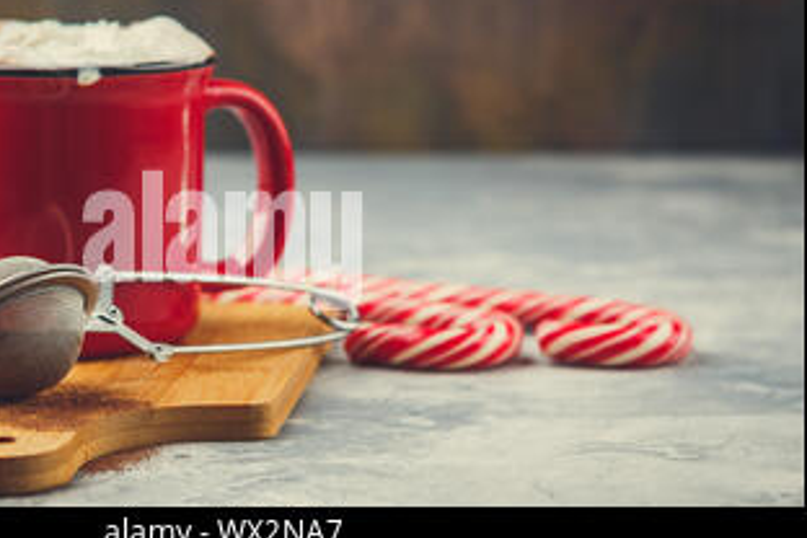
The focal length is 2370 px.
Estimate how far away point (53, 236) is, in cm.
64.0
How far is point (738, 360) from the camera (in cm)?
69.6
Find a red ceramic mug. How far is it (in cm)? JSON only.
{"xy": [60, 161], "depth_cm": 63.6}
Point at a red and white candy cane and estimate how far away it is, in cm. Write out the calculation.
Position in the image: (492, 324)
Opposite edges: (218, 298), (689, 340)
Apparent size = √((689 − 218)² + (340 − 298)²) = 473 px
Physical size ≈ 13.8 cm
Distance = focal length × physical size / apparent size = 2370 × 13.8 / 473 = 69.1 cm
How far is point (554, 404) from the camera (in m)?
0.650
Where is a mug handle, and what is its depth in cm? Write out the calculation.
Position in the image: (267, 174)
Opposite edges: (249, 86), (265, 272)
Apparent size = √((265 − 249)² + (272 − 86)²) = 187 px
Physical size ≈ 5.5 cm
Distance = focal length × physical size / apparent size = 2370 × 5.5 / 187 = 69.7 cm
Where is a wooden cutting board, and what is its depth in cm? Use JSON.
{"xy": [102, 402], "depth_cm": 60.8}
